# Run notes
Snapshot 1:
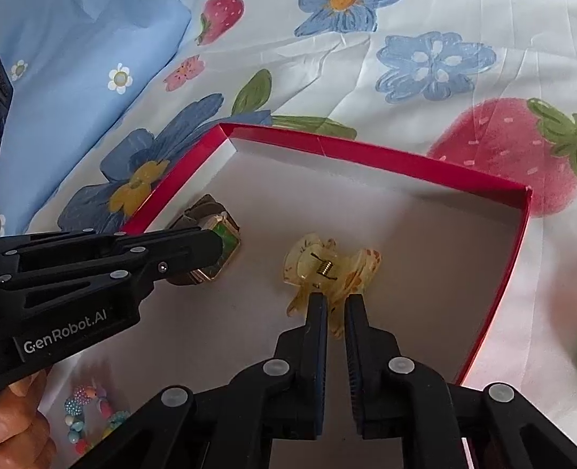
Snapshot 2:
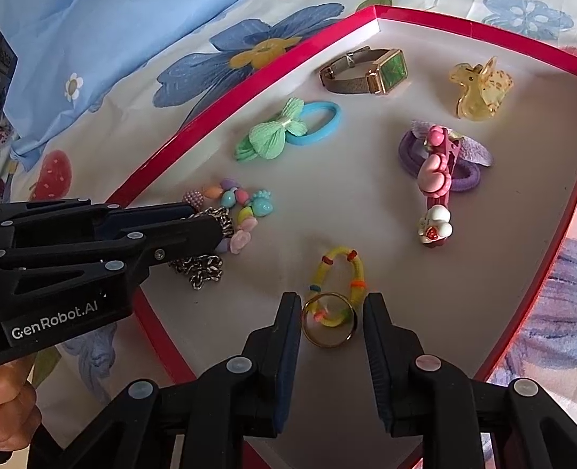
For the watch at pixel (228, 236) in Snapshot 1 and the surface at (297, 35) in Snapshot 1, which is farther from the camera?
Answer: The surface at (297, 35) in Snapshot 1.
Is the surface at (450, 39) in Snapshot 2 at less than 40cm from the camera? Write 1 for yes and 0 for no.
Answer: 1
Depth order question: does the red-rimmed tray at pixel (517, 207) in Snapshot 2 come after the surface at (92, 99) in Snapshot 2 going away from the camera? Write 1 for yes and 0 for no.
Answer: 0
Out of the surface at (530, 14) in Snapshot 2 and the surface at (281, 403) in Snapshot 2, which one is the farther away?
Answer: The surface at (530, 14) in Snapshot 2.
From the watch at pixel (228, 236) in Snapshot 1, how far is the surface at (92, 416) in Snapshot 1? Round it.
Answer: 15cm.
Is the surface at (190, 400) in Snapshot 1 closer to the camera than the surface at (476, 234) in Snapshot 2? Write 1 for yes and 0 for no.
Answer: 1
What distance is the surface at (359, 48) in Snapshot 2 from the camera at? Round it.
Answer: 24cm.
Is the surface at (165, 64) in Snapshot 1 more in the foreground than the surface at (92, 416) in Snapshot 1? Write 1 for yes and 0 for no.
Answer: 0
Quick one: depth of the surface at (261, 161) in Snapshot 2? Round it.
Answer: 20cm.
